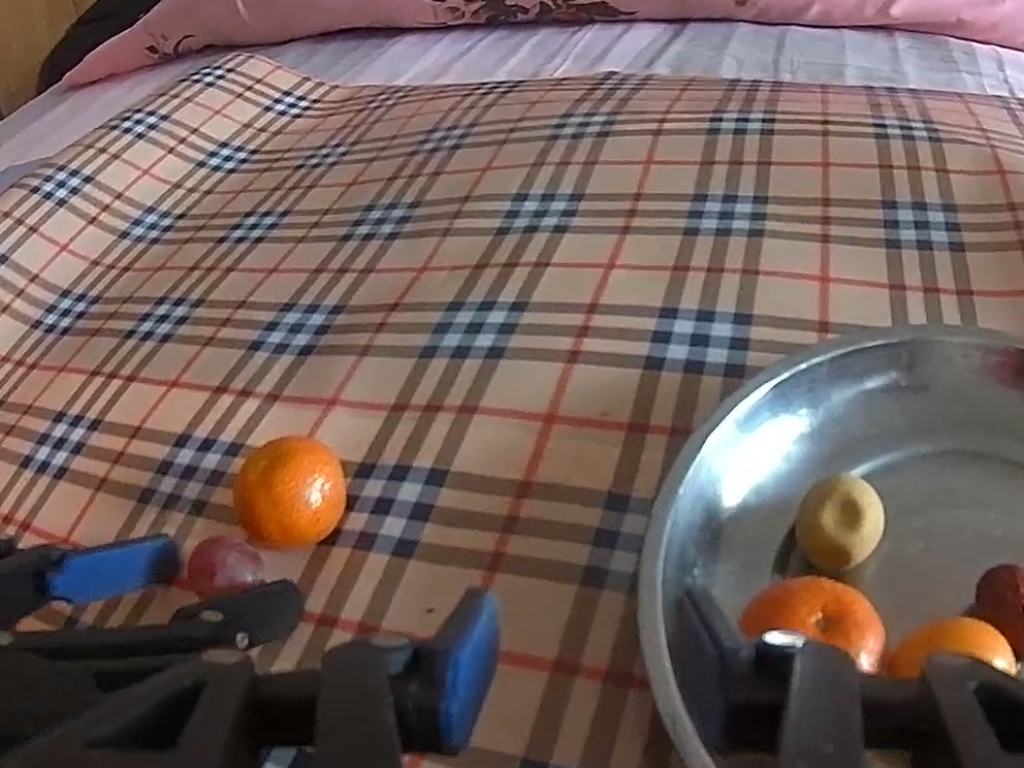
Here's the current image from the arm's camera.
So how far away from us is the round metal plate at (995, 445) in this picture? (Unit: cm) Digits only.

25.3

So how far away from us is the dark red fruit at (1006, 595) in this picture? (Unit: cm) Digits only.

19.9

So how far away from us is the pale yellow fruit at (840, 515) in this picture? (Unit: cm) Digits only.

22.1

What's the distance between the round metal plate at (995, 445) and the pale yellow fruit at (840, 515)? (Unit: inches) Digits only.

3.2

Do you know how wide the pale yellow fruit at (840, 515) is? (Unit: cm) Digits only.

2.9

